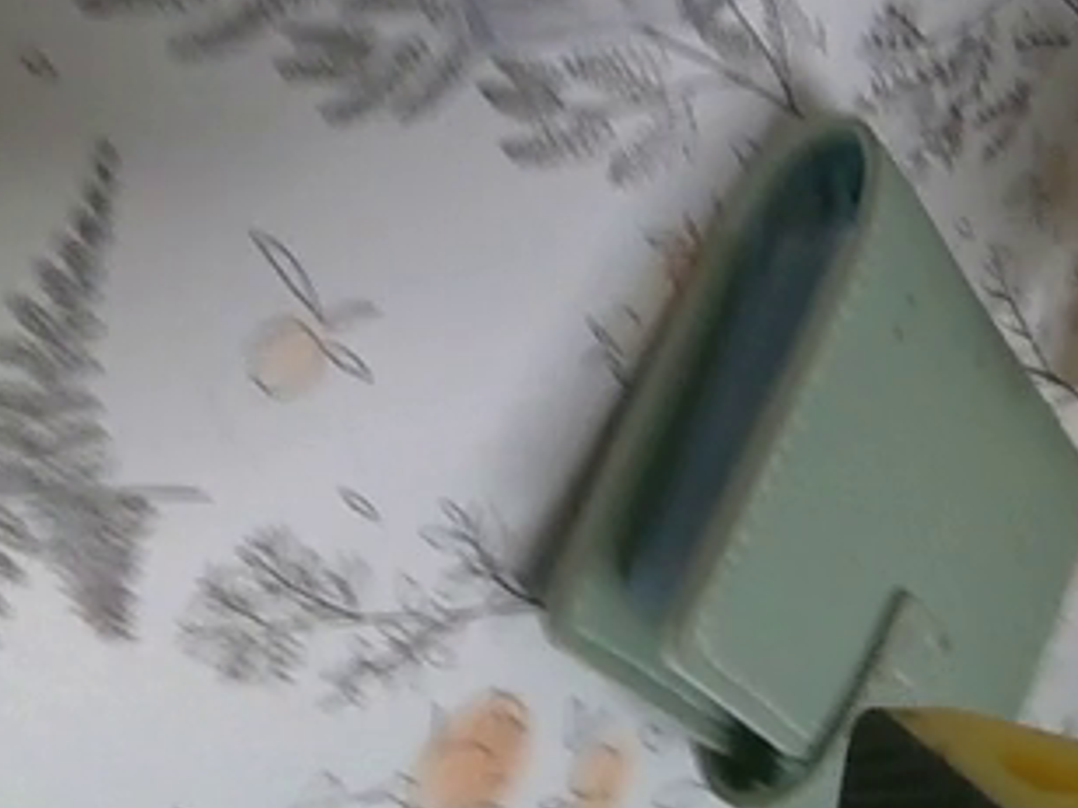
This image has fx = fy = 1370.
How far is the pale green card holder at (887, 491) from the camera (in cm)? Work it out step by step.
Physical size ~ 7.7 cm
Edges: (704, 775), (964, 283)
Size in the image = sqrt((964 - 704)**2 + (775 - 283)**2) = 556 px
Distance from the camera = focal length * physical size / size in the image = 1370 * 7.7 / 556 = 19.0 cm
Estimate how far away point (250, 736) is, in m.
0.15
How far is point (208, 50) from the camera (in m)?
0.13
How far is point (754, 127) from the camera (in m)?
0.18
